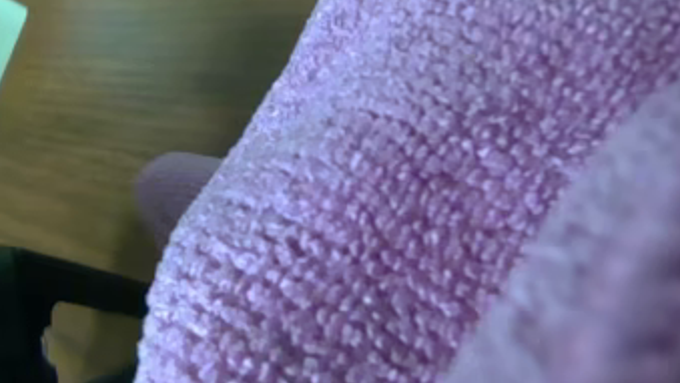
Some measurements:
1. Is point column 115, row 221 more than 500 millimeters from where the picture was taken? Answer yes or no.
No
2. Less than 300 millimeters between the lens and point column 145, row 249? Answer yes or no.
Yes
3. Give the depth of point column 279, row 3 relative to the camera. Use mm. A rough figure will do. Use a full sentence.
Point column 279, row 3 has a depth from the camera of 247 millimeters.
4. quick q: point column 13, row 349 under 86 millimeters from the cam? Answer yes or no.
No
